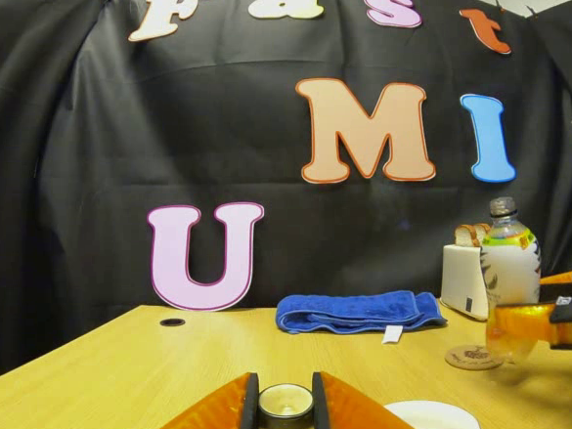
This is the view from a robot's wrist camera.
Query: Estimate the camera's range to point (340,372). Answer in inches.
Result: 14
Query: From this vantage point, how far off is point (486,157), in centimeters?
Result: 73
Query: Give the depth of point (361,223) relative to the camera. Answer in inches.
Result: 29
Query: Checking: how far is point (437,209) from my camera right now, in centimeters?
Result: 74
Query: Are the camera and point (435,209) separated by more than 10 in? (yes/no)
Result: Yes
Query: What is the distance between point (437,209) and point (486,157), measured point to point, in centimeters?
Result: 24
